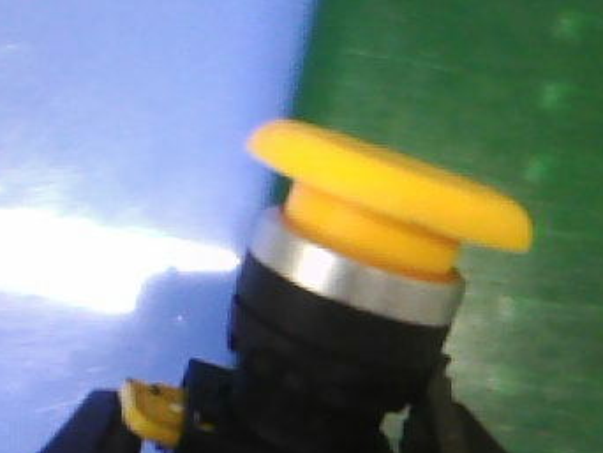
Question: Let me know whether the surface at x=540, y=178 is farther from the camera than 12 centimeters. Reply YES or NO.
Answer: YES.

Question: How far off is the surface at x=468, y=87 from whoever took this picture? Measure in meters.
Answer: I'd estimate 0.176 meters.

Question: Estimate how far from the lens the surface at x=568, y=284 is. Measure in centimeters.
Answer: 17.4 centimeters or so.

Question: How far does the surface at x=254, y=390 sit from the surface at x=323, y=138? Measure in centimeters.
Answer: roughly 3.4 centimeters

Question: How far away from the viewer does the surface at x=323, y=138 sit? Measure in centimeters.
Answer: Its depth is about 11.2 centimeters.

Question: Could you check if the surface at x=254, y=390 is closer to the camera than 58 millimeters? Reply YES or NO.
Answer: NO.

